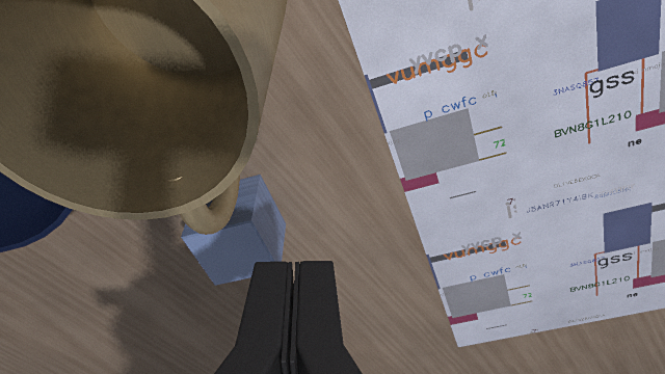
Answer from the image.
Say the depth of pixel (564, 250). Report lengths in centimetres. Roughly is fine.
Along the camera's viewing axis, pixel (564, 250) is 32cm out.
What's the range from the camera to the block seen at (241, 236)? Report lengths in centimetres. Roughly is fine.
The range from the camera to the block seen at (241, 236) is 26cm.
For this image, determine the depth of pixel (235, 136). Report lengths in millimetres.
In this image, the depth of pixel (235, 136) is roughly 173mm.
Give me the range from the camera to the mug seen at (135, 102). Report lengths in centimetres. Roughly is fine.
From the viewpoint of this photo, the mug seen at (135, 102) is 21cm away.
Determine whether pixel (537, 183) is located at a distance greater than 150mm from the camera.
yes
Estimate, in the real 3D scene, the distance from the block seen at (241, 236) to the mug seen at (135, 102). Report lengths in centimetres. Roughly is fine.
The distance from the block seen at (241, 236) to the mug seen at (135, 102) is 8cm.
